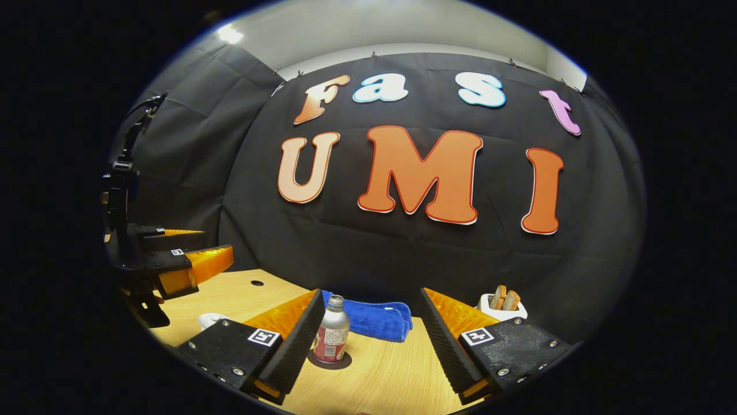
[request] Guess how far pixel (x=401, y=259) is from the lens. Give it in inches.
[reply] Approximately 19.8 inches
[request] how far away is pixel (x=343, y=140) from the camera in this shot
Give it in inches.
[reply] Approximately 23.1 inches
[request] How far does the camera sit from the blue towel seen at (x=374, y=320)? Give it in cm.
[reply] Approximately 44.3 centimeters
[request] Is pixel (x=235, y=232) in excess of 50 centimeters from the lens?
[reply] Yes
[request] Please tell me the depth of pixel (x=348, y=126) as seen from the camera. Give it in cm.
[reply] Approximately 59.8 centimeters
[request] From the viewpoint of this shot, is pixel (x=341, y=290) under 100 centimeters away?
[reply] Yes
